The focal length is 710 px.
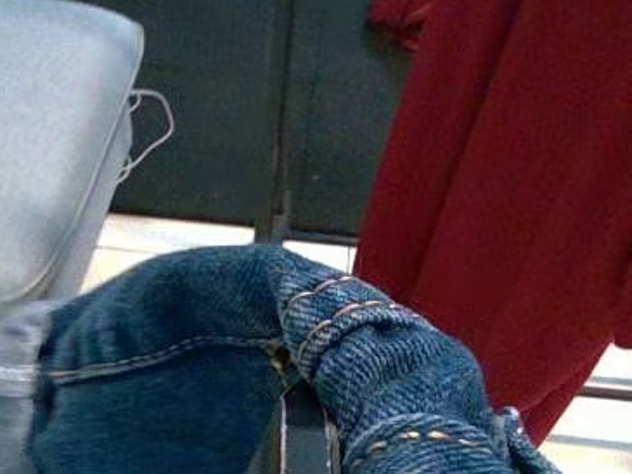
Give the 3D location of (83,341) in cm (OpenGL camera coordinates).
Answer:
(-4.8, -2.2, -14.6)

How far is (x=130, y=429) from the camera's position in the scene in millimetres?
147

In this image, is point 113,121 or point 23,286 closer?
point 23,286

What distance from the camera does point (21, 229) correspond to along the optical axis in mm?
657

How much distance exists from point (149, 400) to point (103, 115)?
0.733 m

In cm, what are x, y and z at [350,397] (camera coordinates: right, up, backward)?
(0.5, -2.1, -9.1)

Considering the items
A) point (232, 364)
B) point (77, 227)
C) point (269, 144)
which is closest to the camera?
point (232, 364)

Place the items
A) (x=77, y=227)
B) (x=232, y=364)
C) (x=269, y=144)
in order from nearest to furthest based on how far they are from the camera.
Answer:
1. (x=232, y=364)
2. (x=269, y=144)
3. (x=77, y=227)

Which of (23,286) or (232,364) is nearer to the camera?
(232,364)

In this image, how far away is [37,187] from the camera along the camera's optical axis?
69.4 cm

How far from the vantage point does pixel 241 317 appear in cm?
12.8

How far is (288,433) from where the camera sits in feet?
0.277

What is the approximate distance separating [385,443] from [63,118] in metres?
0.765

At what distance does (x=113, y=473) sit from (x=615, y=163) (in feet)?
1.289

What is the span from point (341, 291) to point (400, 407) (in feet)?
0.084

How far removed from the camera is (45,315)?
16.0 centimetres

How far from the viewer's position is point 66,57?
0.861 metres

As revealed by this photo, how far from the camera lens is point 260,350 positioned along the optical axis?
0.130m

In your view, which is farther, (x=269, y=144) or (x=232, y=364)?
(x=269, y=144)

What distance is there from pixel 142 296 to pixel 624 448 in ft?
3.073

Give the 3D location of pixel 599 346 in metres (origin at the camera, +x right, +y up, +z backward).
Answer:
(0.209, -0.082, -0.521)

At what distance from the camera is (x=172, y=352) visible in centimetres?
13.8
